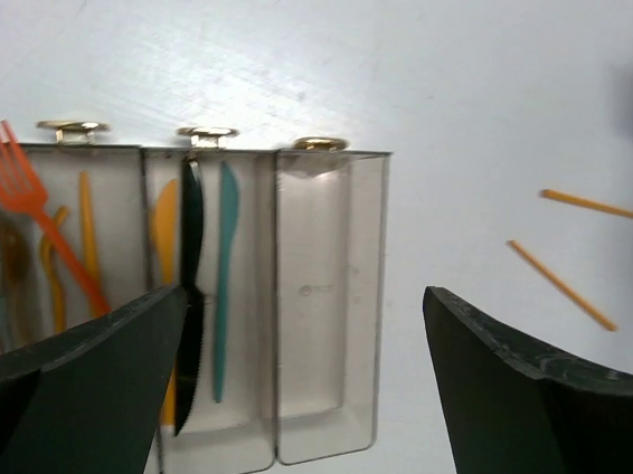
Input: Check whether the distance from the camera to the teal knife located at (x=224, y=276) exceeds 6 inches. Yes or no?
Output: yes
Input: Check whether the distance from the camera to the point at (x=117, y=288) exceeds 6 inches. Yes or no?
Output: yes
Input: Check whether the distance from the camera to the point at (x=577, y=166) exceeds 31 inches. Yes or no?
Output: no
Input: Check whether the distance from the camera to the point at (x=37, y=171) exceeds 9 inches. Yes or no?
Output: yes
